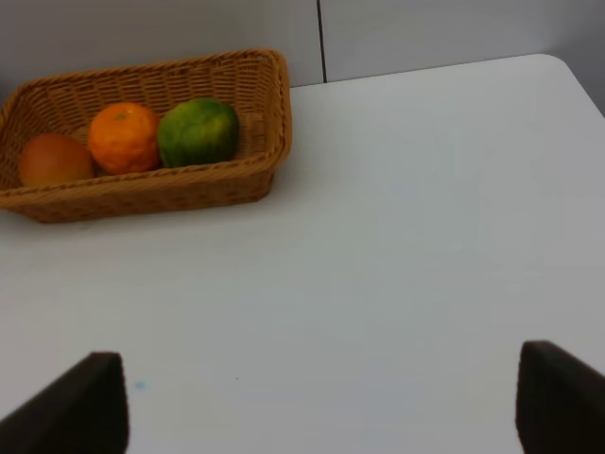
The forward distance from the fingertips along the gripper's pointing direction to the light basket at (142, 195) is 38.4cm.
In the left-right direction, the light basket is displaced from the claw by 14.4cm to the left.
